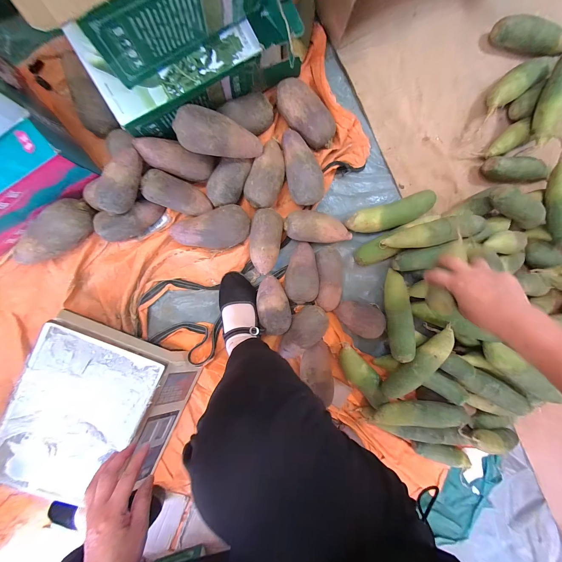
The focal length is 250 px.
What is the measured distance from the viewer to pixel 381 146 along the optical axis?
23.21 inches

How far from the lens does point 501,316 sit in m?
0.306

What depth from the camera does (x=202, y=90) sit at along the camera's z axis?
42.6 centimetres

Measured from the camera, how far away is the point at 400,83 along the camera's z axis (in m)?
0.573

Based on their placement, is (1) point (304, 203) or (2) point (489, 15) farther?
(2) point (489, 15)

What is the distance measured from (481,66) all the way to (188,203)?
0.758m

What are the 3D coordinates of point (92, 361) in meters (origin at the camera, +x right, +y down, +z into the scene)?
(-0.362, 0.156, 0.474)

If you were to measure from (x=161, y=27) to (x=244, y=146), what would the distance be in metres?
0.191

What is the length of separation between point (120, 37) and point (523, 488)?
1425 mm

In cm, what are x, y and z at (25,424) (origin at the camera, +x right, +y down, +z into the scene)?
(-49.5, 27.8, 47.8)

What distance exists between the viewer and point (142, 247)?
54.3 cm

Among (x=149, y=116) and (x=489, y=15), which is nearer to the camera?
(x=149, y=116)

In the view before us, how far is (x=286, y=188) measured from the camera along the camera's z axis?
57.4 centimetres

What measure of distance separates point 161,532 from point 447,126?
1.264 meters

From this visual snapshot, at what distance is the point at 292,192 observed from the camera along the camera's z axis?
0.541m

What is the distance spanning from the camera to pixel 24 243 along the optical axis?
472 mm

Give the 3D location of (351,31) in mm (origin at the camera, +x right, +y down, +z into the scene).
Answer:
(155, -549, 543)

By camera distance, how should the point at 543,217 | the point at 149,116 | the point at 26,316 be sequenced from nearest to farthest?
the point at 149,116
the point at 26,316
the point at 543,217

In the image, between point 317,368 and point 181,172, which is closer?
point 181,172

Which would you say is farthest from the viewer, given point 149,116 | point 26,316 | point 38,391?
point 26,316

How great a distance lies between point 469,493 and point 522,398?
1.276 feet

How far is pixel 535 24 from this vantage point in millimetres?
557

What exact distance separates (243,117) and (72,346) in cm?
54.9
